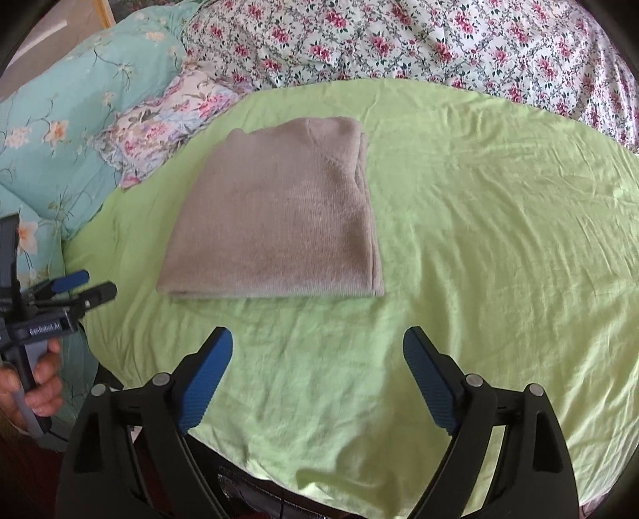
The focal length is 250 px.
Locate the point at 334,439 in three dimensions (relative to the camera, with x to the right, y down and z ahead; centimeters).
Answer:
(1.4, 13.4, 15.4)

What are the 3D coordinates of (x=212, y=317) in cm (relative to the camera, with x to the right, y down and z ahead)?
(-10.4, 5.4, 22.9)

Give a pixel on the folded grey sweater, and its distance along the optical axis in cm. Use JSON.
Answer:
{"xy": [276, 216], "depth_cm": 22.7}

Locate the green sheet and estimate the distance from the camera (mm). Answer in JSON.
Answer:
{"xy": [479, 240], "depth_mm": 210}

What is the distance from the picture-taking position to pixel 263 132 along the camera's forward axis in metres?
0.360

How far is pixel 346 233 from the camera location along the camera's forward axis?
21.0cm

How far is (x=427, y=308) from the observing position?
7.59 inches

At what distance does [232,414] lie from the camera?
6.79 inches

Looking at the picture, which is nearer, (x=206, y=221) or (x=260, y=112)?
(x=206, y=221)

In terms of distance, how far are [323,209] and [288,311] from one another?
0.097m

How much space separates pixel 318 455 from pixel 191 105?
2.491 feet

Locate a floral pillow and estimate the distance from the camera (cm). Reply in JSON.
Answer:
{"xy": [168, 128], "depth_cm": 48.9}

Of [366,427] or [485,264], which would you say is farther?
[485,264]

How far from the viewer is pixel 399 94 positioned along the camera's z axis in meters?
0.398

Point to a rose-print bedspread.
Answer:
[439, 40]

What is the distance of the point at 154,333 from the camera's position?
232mm

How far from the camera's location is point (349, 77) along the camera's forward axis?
1.555 feet

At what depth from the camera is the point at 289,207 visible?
8.97 inches

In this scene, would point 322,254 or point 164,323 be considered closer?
point 322,254

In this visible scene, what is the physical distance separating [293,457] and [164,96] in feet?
2.744

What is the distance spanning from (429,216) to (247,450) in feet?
0.952

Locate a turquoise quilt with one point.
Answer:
(80, 88)
